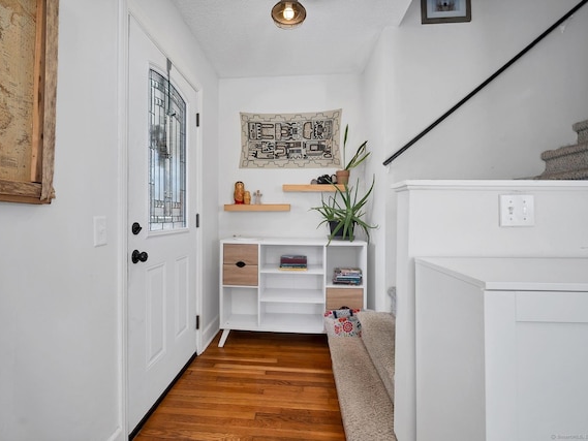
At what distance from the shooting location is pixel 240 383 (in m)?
1.91

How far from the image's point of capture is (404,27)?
7.51 feet

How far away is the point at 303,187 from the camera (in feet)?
8.94

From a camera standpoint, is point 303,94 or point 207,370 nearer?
point 207,370

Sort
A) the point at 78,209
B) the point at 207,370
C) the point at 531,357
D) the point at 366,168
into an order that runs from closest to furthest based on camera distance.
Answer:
the point at 531,357
the point at 78,209
the point at 207,370
the point at 366,168

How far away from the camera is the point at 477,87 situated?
2158 millimetres

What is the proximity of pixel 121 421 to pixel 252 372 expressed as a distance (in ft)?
3.00

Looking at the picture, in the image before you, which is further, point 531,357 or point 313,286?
point 313,286

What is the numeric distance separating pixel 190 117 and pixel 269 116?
3.16 ft

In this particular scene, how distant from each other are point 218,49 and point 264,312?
2.40 meters

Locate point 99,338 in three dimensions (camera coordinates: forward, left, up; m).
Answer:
(1.18, 0.82, -0.49)

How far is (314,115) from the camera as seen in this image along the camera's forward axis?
291 centimetres

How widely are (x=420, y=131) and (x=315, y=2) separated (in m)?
1.19

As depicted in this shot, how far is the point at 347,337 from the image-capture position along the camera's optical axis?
87.2 inches

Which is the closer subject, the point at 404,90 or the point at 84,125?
the point at 84,125

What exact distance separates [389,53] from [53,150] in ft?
7.49

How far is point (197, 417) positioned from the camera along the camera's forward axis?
157 centimetres

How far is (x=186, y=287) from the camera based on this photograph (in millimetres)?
2084

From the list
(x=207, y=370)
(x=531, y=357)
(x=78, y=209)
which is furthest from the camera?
(x=207, y=370)

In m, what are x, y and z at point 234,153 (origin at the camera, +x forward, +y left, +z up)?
(2.94, 0.62, 0.69)

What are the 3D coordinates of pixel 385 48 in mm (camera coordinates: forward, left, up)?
(2260, -703, 1328)

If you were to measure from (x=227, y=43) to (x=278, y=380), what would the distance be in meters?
2.61

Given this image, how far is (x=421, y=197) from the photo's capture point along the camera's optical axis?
3.39 ft
